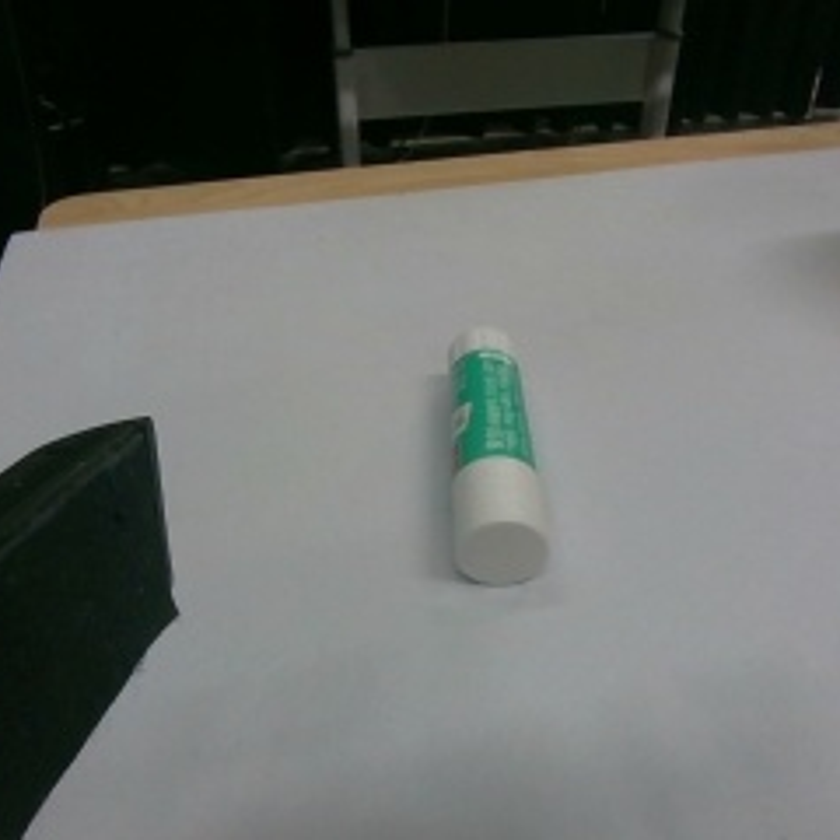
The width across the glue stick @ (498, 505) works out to 2.1 cm.
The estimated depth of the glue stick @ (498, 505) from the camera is 20.3 cm.
